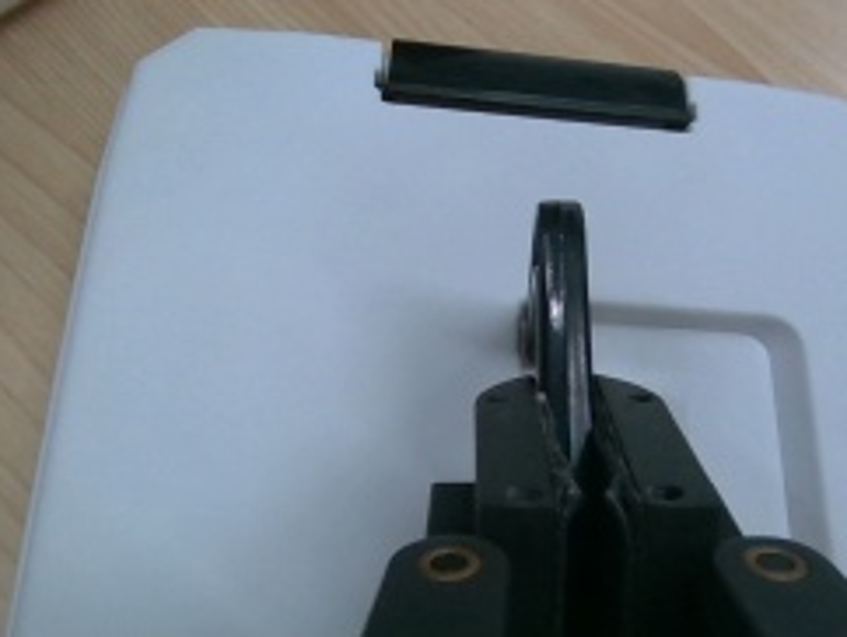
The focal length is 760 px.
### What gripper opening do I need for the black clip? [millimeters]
13 mm

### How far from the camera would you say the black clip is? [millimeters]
165 mm

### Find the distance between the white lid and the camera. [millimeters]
149 mm

